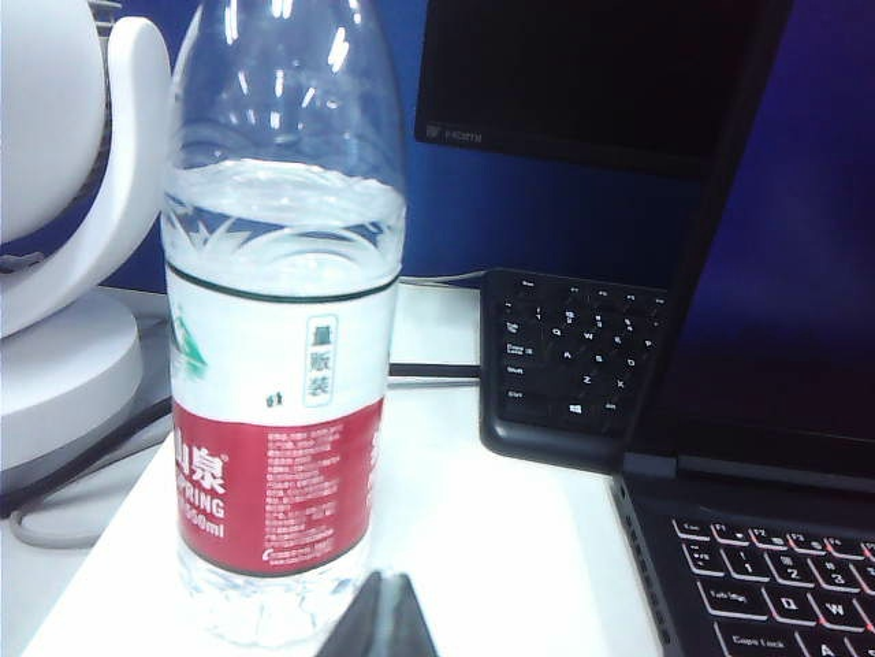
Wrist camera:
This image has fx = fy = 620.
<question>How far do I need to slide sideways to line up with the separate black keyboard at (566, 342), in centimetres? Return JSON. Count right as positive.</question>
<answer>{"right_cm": 7.6}</answer>
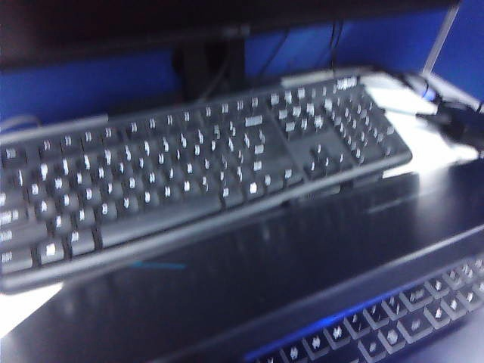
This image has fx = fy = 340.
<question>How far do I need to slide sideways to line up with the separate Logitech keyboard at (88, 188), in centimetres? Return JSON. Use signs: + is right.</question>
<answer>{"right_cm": -14.0}</answer>
